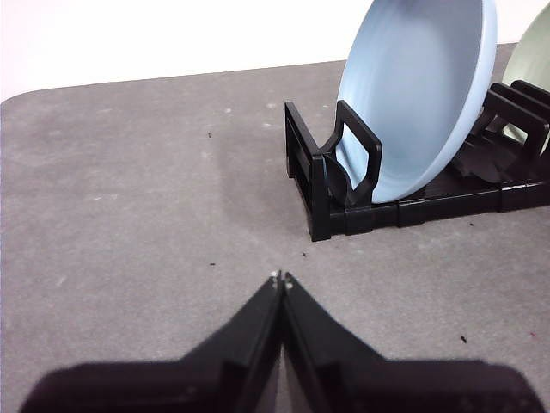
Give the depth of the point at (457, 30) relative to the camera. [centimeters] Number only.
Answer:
28.6
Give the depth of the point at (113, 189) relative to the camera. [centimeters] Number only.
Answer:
41.1
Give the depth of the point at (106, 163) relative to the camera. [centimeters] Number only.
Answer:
46.1
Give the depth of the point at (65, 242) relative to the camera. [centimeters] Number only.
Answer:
34.3
